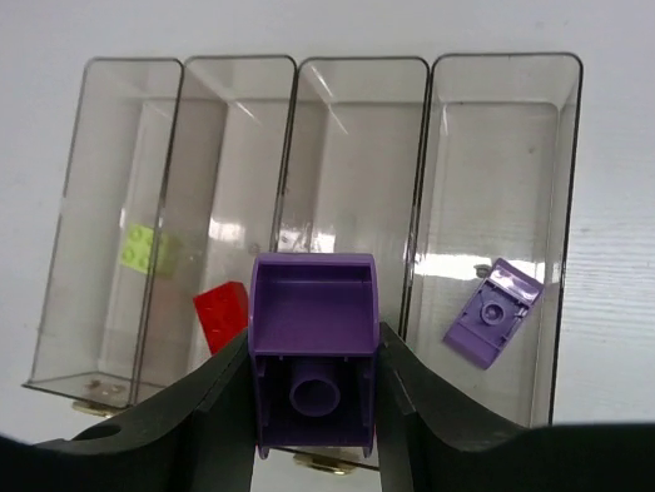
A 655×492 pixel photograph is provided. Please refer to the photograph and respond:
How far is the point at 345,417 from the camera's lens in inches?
5.44

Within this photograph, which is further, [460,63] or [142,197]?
[142,197]

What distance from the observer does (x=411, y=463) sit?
0.067 metres

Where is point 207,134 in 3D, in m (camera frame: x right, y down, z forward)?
(-0.085, -0.078, 0.354)

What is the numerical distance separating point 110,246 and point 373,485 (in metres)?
0.265

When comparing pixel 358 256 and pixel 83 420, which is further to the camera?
pixel 83 420

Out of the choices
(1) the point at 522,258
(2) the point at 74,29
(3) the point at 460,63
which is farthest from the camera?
(2) the point at 74,29

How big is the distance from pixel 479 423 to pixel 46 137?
45.2 cm

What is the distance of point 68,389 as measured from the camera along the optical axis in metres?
0.316

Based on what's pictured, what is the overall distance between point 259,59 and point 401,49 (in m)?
0.104

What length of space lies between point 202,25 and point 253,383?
0.350 m

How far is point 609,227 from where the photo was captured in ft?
0.964

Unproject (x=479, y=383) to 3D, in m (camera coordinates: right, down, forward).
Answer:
(0.094, 0.086, 0.303)

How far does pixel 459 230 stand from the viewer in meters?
0.319

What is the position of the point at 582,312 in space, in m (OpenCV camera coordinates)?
(0.153, 0.040, 0.292)

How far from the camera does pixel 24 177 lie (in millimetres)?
424

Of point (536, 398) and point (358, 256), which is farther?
point (536, 398)

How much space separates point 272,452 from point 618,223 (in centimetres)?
26.6

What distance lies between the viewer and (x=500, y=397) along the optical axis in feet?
0.978

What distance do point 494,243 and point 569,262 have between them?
0.046 m

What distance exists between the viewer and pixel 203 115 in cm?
34.6

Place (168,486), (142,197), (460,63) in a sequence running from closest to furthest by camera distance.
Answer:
(168,486) → (460,63) → (142,197)

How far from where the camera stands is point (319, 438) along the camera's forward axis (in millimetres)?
136
